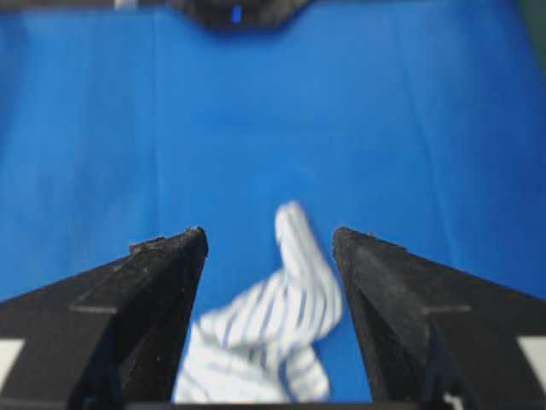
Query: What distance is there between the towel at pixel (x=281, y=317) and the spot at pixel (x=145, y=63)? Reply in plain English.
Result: Just about 33.2 centimeters.
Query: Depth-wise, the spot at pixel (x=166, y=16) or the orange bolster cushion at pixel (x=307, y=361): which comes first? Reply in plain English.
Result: I can't see the orange bolster cushion here.
